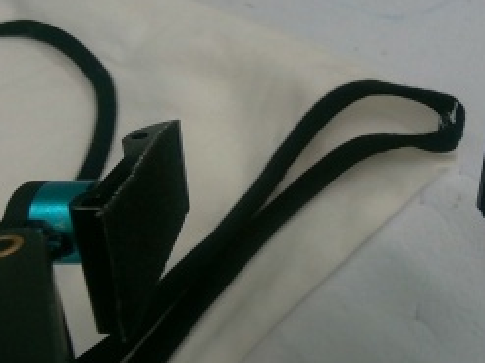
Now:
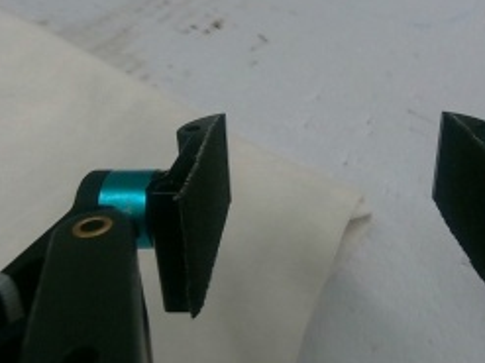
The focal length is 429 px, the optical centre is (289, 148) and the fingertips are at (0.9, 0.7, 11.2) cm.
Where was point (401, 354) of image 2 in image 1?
out of view
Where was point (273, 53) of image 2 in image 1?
[222, 50]
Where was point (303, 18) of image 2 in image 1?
[260, 9]
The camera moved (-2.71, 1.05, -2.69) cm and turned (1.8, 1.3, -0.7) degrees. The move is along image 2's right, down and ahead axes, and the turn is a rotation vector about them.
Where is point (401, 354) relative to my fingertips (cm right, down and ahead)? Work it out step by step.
Match in image 1: out of view, so can't triangulate
Estimated depth: about 12.9 cm
Right of the camera = (x - centre x) * depth / focal length = (401 - 289) * 12.9 / 429 = 3.4 cm
Down from the camera = (y - centre y) * depth / focal length = (354 - 148) * 12.9 / 429 = 6.2 cm
Offset = (right, down, depth) - fingertips = (3.4, 6.2, 12.9) - (0.9, 0.7, 11.2) = (2.5, 5.5, 1.7) cm
Would closing now pinch that exact spot? no
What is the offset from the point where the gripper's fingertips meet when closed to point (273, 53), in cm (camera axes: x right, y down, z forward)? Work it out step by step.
Match in image 1: (222, 50)
Lens distortion: small
Corrected for the turn = (222, 50) rotated by (-1.8, -1.3, 0.7) degrees = (214, 63)
Disparity in x = 214 - 273 = -59 px
Pixels from centre = 214 - 289 = -75 px
Depth = (focal length * move right - pixels from centre * move ahead) / disparity = (429 * (-2.71) - (-75) * (-2.69)) / (-59) = (-1162.59 - 201.75) / (-59) = -1364.34 / (-59) = 23.1 cm
Right of the camera = (x - centre x) * depth / focal length = (273 - 289) * 23.1 / 429 = -0.9 cm
Down from the camera = (y - centre y) * depth / focal length = (53 - 148) * 23.1 / 429 = -5.1 cm
Offset = (right, down, depth) - fingertips = (-0.9, -5.1, 23.1) - (0.9, 0.7, 11.2) = (-1.8, -5.8, 11.9) cm
Would closing now pinch that exact spot? no
